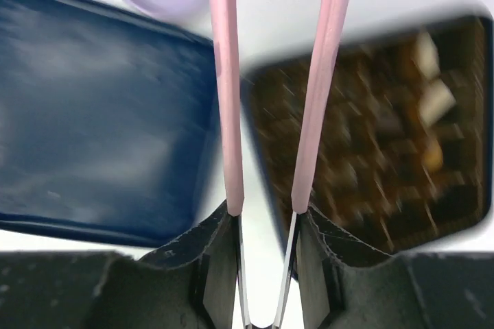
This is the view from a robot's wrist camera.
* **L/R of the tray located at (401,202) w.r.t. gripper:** right
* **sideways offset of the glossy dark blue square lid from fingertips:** left by 13.2 centimeters
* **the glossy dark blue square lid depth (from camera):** 23.3 centimeters
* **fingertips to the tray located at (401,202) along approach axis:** 5.9 centimeters
